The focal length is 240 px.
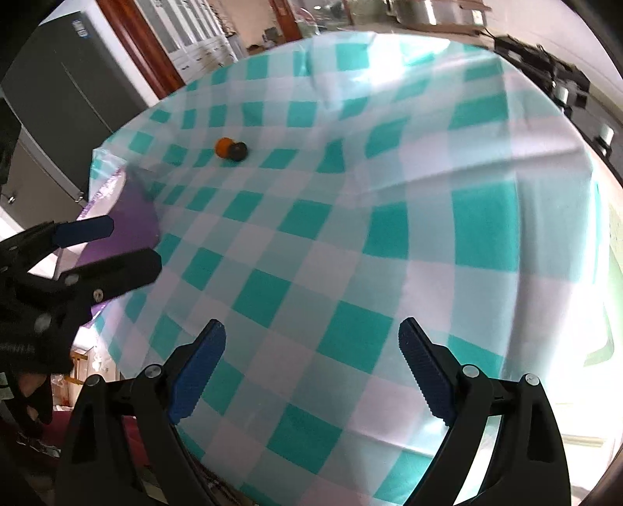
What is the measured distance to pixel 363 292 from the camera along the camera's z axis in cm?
22.4

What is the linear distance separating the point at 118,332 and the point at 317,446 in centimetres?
36.4

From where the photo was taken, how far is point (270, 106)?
40.0 cm

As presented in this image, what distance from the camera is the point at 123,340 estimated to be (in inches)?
11.16

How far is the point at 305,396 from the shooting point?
18.9cm

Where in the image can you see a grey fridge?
(70, 113)

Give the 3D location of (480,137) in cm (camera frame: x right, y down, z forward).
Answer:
(12.1, -8.7, 12.5)

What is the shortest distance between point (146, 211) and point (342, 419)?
1.461 ft

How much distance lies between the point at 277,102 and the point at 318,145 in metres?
0.144

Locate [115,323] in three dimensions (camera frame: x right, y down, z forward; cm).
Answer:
(-35.1, 11.5, 30.8)

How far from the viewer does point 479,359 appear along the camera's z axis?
12.6 centimetres

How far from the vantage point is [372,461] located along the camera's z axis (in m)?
0.143

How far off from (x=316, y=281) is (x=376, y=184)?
124 mm

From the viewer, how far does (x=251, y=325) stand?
0.787 ft

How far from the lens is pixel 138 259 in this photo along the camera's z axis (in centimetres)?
8.6

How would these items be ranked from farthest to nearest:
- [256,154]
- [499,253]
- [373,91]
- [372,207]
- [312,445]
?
[256,154]
[373,91]
[372,207]
[312,445]
[499,253]

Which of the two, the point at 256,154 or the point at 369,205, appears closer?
the point at 369,205

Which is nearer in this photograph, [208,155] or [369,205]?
[369,205]
